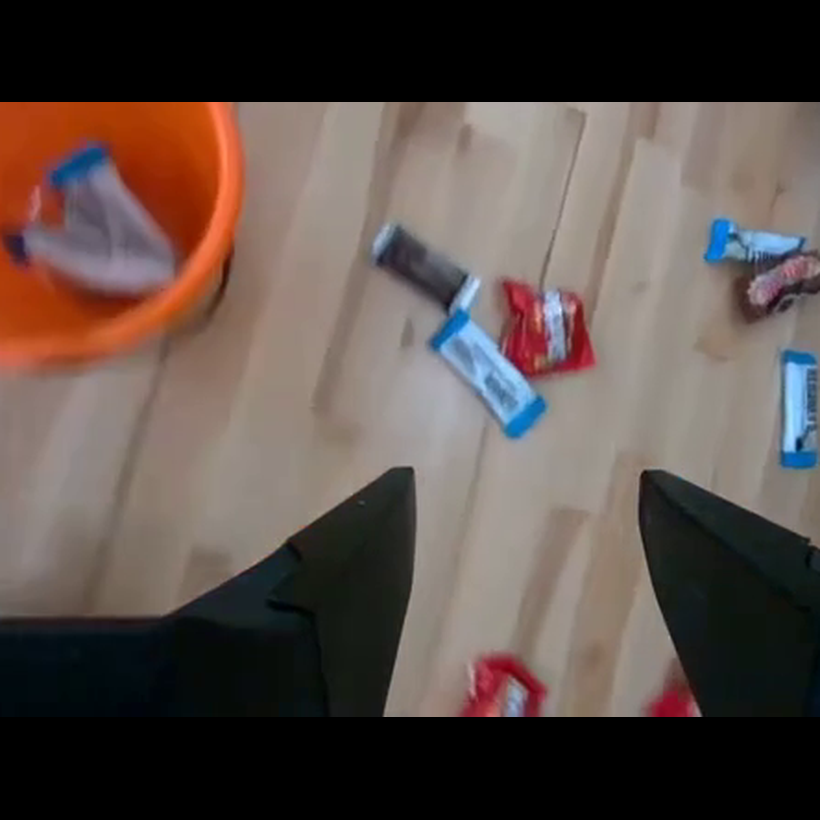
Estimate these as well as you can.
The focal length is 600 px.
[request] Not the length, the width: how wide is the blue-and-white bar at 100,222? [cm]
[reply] 5.8 centimeters
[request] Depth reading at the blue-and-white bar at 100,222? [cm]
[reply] 32.3 centimeters
